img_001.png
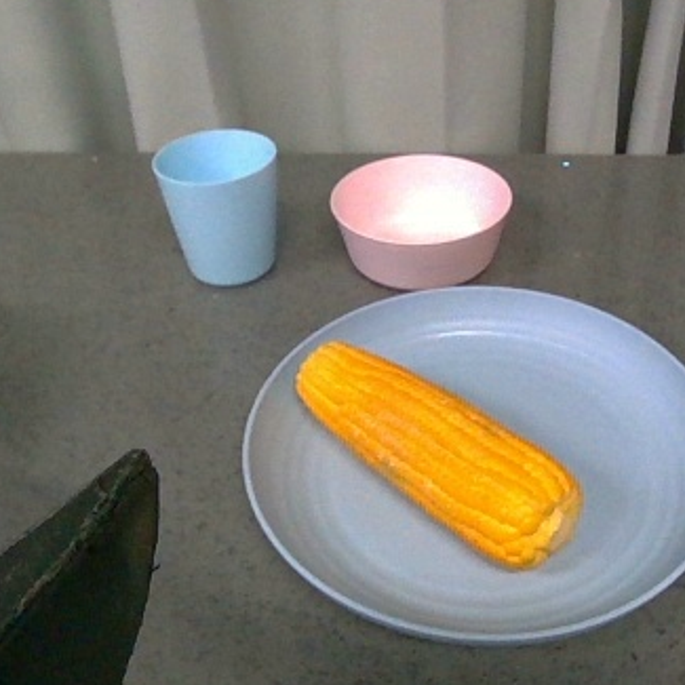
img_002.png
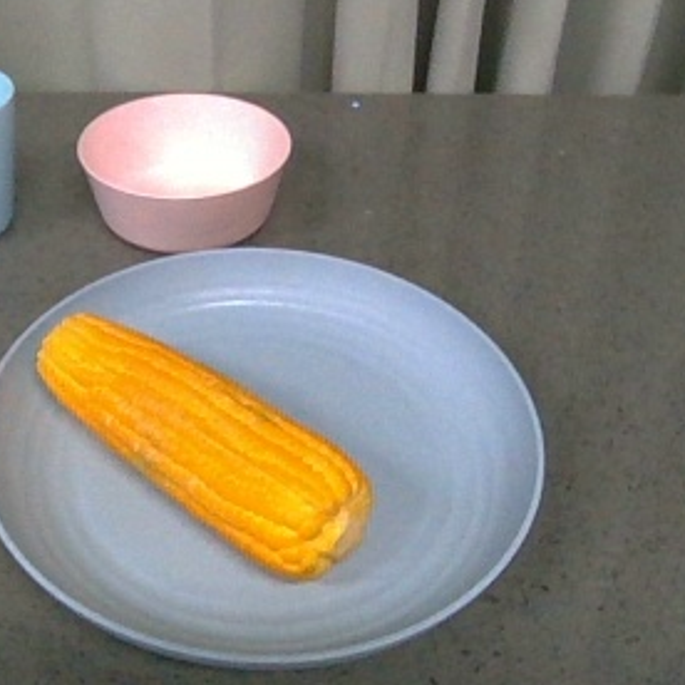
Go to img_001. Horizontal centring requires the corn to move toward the left.
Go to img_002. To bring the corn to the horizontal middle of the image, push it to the right.
